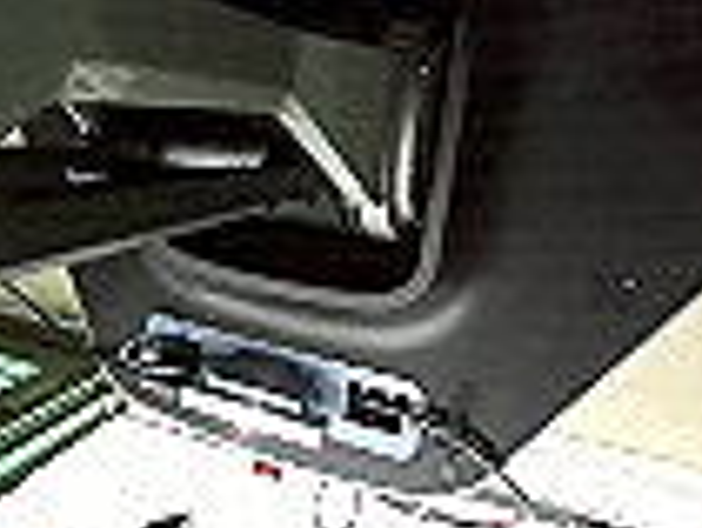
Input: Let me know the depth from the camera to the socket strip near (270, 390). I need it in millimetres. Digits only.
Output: 434
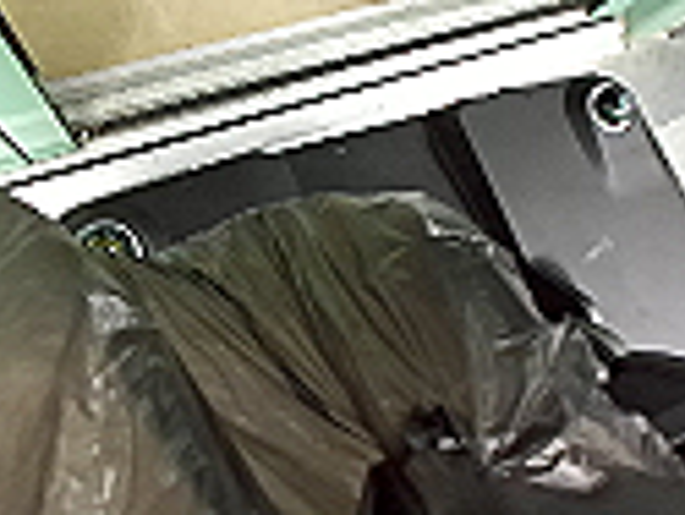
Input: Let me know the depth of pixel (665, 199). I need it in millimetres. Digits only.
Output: 562
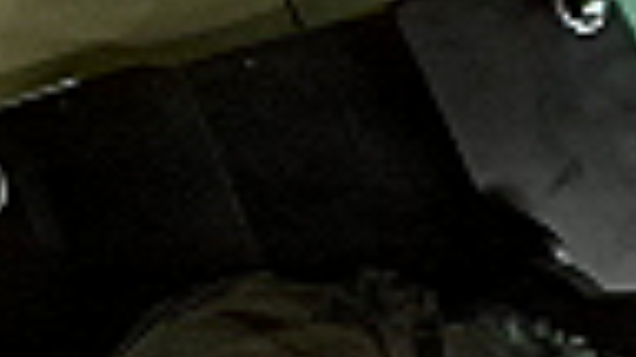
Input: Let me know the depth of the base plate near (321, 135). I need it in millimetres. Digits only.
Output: 484
